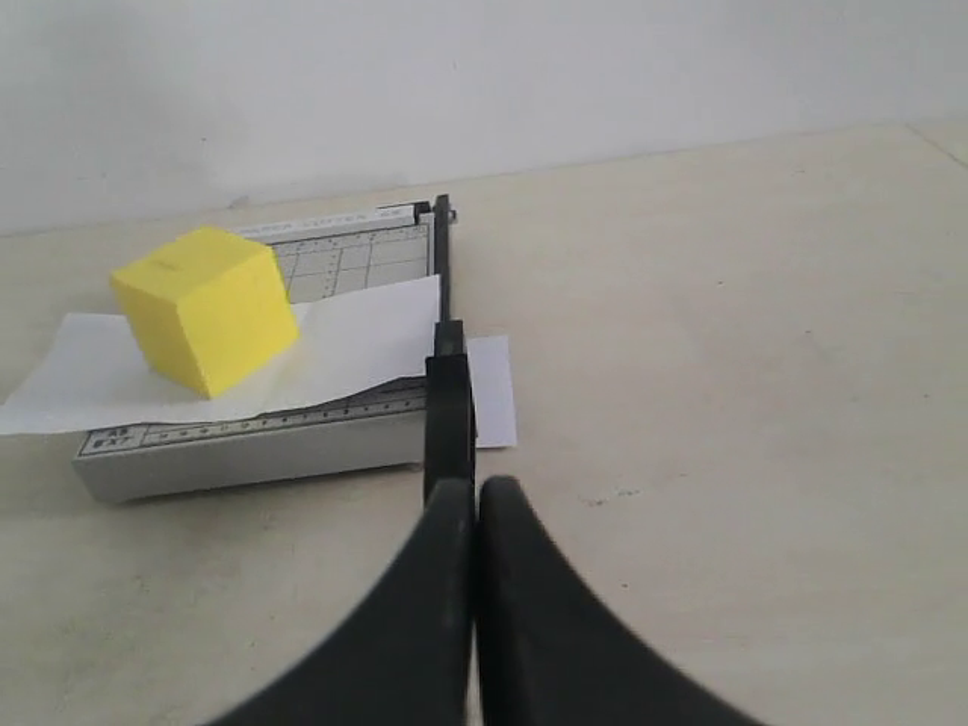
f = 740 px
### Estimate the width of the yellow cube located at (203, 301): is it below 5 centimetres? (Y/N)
N

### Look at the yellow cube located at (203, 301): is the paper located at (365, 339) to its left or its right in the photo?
Right

